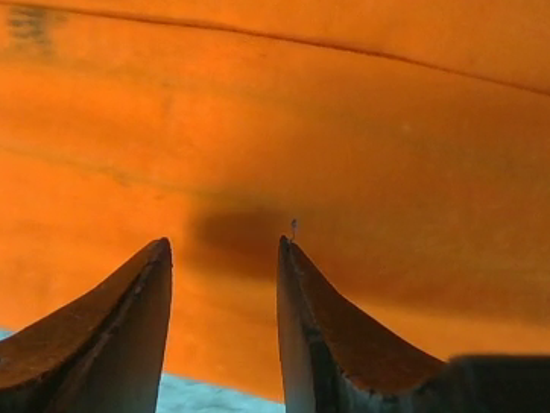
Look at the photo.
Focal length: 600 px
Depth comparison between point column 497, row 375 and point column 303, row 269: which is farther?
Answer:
point column 303, row 269
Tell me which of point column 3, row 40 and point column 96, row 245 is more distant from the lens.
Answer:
point column 96, row 245
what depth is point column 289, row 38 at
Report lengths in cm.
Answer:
roughly 13.1 centimeters
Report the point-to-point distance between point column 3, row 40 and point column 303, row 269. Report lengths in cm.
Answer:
roughly 9.2 centimeters
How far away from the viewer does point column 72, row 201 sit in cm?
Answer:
roughly 16.0 centimeters
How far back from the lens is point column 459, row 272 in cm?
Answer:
roughly 14.8 centimeters
